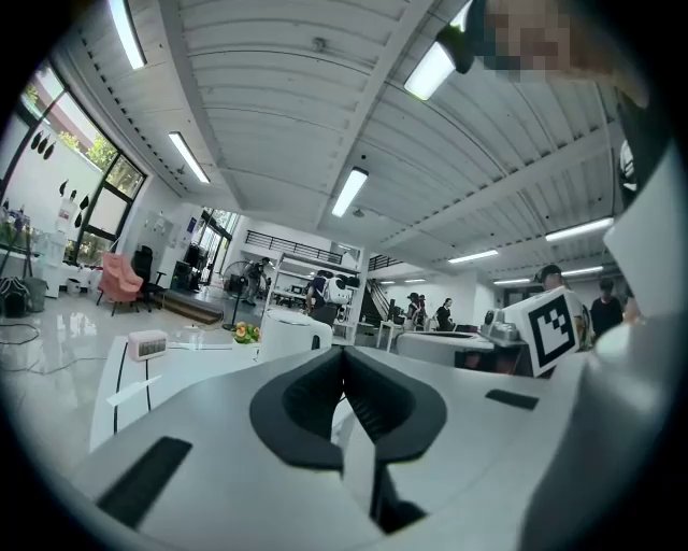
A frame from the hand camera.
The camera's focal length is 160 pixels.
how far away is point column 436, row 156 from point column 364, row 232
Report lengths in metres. about 2.56 m
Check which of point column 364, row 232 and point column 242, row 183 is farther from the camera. point column 364, row 232
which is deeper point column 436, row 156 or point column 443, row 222 point column 443, row 222
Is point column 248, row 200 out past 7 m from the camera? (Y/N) N
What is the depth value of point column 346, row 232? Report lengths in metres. about 4.12 m
